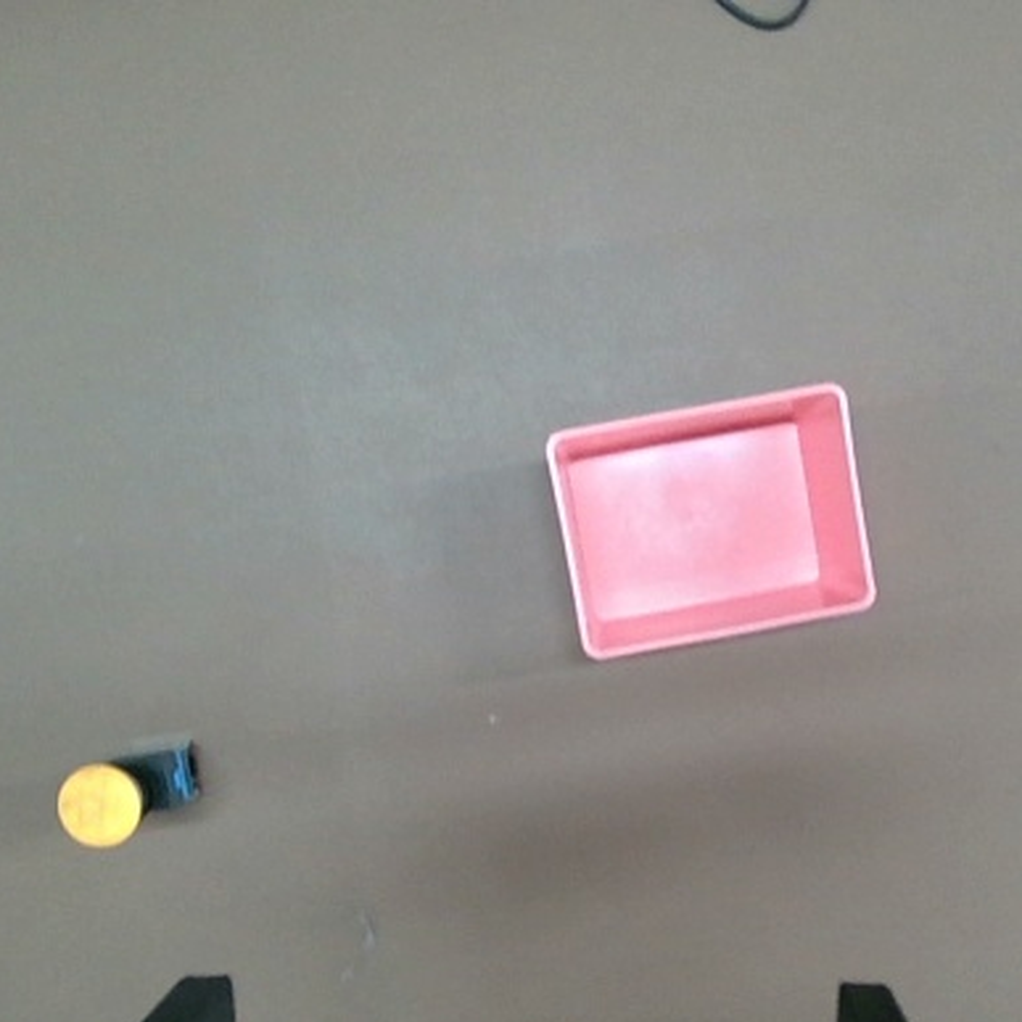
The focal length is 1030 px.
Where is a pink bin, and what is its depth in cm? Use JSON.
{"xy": [709, 516], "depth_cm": 55.4}
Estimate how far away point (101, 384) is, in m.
0.530
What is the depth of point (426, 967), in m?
0.576
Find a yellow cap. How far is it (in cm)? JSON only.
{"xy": [99, 804], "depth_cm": 47.7}
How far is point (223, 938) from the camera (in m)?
0.568
